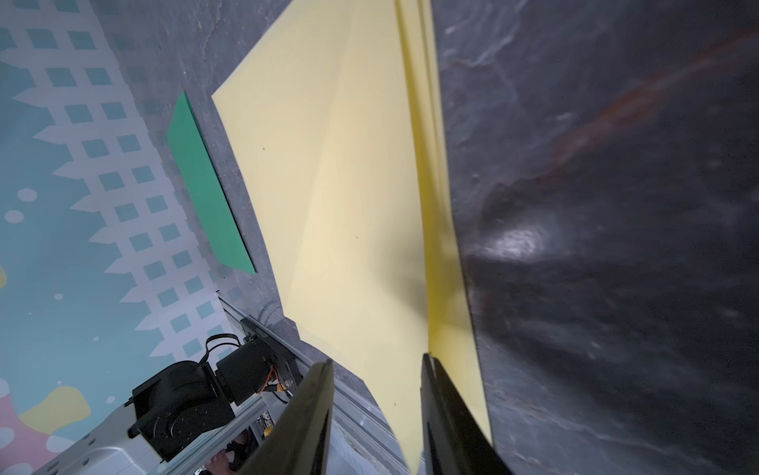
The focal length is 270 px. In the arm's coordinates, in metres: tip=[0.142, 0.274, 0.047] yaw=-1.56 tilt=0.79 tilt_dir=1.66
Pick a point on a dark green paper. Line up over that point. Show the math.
Dark green paper: pixel (208, 189)
Spot straight below the gripper: (433, 322)
Error right in the image ≈ -0.315 m
Error up in the image ≈ -0.029 m, ignoring height (the point only appears above the landing spot because of the viewpoint)
Image right, in the arm's axes = (cos(yaw), sin(yaw)) = (cos(-1.56), sin(-1.56)) = (0.011, -1.000)
Image up, in the arm's axes = (-sin(yaw), cos(yaw)) = (1.000, 0.011)
Move = error right × image right + error up × image up = -0.315 × (0.011, -1.000) + (-0.029) × (1.000, 0.011) = (-0.032, 0.315) m
Goal = tip + move = (0.142, 0.274) + (-0.032, 0.315) = (0.110, 0.589) m
Distance to move = √((-0.032)² + 0.315²) = 0.317 m
Lined up already (within 0.02 m)? 0.317 ≥ 0.02, so no
